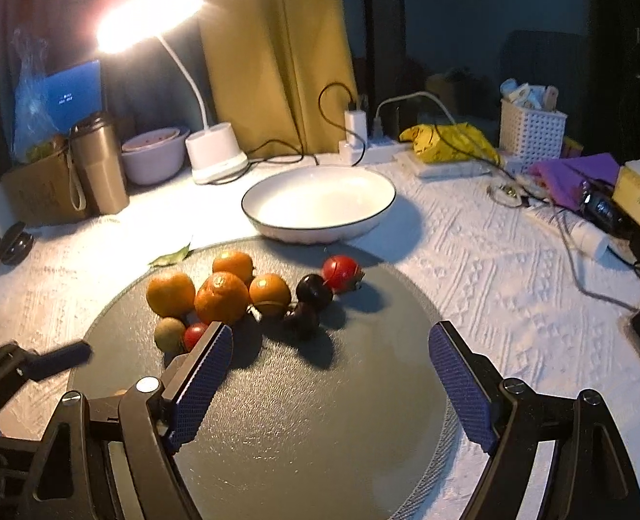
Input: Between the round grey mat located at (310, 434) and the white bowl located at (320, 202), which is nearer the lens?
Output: The round grey mat
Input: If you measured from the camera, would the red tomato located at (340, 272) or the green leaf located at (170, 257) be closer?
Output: The red tomato
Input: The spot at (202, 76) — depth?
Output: 0.445 metres
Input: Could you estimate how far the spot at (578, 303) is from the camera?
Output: 0.194 metres
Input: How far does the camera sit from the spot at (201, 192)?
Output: 0.445 metres
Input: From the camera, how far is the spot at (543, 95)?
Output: 0.339 metres
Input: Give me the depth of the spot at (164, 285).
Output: 0.214 metres
